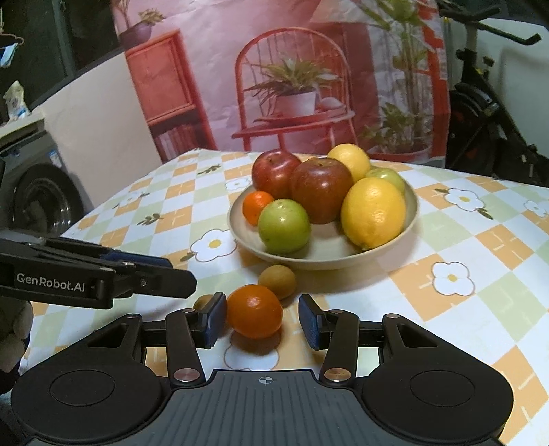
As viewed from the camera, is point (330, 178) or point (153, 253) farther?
point (153, 253)

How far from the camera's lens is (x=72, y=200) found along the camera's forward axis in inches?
40.86

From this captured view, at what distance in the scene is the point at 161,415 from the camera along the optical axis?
0.042 meters

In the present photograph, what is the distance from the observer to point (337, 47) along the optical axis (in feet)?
2.238

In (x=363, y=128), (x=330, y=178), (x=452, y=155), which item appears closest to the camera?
(x=330, y=178)

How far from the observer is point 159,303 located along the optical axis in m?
0.218

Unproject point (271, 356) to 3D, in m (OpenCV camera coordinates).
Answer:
(0.006, 0.077, 0.156)

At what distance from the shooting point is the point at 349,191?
0.207m

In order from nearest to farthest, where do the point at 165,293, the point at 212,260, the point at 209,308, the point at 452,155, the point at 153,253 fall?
the point at 209,308 → the point at 165,293 → the point at 212,260 → the point at 153,253 → the point at 452,155

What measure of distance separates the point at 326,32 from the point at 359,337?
0.953 metres

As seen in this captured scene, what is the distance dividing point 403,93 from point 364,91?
18.3 centimetres

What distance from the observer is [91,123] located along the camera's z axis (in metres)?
0.961

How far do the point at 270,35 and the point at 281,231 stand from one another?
31.33 inches

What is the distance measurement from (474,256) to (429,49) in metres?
1.055

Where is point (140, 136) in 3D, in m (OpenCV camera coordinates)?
(-0.583, -0.495, 1.051)

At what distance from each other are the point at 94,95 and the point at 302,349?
135.2 cm

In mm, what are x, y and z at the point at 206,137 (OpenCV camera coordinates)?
(-198, -357, 833)

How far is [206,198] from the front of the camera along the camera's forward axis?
375mm

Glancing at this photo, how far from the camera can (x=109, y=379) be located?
4.8 centimetres

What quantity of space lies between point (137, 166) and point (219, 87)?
0.638 metres

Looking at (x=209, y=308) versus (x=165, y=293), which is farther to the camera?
(x=165, y=293)

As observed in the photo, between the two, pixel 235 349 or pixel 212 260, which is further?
pixel 212 260

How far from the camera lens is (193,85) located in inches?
28.31
